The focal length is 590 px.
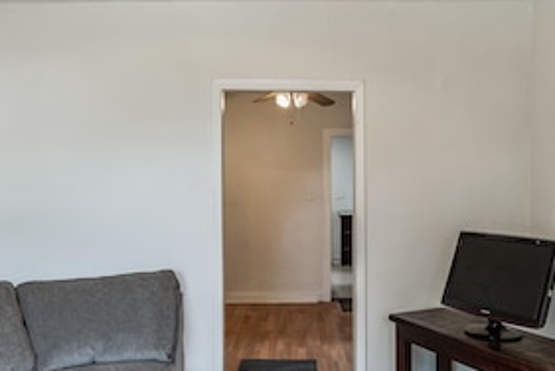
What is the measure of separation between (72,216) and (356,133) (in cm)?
175

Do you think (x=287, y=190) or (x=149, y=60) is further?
(x=287, y=190)

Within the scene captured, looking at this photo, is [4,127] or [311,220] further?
[311,220]

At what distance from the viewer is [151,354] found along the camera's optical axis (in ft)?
10.1

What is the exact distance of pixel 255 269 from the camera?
663cm

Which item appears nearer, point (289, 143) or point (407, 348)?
point (407, 348)

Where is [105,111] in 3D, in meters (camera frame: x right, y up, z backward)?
(-1.00, 0.43, -3.53)

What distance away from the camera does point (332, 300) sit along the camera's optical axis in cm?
656

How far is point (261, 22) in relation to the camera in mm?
3480

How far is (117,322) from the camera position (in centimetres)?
311

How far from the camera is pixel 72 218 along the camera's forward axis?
3529 millimetres

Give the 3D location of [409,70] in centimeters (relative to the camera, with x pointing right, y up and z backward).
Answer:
(80, 69, -346)

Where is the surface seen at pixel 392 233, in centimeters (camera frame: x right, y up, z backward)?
(69, -29, -346)

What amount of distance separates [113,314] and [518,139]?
8.24ft

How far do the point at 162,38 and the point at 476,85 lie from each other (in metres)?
1.88

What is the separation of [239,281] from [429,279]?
3458mm

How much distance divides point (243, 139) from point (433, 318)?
3918mm

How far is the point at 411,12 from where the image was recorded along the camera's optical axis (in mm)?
3455

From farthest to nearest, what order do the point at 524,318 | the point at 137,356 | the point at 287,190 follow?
the point at 287,190 → the point at 137,356 → the point at 524,318

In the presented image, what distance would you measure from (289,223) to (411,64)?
3470 millimetres

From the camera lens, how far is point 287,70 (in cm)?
348

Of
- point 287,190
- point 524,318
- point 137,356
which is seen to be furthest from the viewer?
point 287,190

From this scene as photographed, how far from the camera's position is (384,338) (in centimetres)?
346
